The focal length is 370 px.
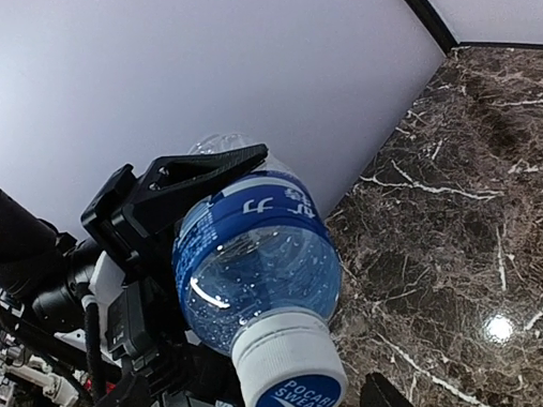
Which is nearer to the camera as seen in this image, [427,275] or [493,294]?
[493,294]

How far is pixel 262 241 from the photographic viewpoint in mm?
130

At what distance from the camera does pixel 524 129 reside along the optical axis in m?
0.43

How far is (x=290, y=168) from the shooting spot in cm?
67.2

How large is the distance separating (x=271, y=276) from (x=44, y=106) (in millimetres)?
553

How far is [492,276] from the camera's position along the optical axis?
0.37 meters

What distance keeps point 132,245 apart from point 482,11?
0.69 metres

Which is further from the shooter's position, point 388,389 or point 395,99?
point 395,99

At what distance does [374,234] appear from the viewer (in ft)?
1.84

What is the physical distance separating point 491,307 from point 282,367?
36.3 centimetres

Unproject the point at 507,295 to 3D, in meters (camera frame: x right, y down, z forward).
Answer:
(0.263, 0.100, 0.342)

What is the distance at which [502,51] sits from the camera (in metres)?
0.53

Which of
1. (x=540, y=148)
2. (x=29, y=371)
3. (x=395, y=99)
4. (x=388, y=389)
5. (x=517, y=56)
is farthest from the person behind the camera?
(x=29, y=371)

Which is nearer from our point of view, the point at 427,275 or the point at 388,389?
the point at 388,389

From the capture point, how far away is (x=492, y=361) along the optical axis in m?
0.31

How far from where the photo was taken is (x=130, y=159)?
0.57 meters

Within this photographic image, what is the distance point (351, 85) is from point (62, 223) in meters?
0.58

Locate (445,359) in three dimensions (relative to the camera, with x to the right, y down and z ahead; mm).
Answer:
(197, 174, 357)

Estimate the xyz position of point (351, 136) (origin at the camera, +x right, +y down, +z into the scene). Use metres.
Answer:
(0.155, -0.129, 0.689)

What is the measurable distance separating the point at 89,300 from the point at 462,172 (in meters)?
0.50

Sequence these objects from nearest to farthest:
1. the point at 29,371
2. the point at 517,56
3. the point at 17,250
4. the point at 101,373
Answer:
the point at 101,373 → the point at 17,250 → the point at 517,56 → the point at 29,371

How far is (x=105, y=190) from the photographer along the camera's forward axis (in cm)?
19.7

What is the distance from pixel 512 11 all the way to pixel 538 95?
0.17m
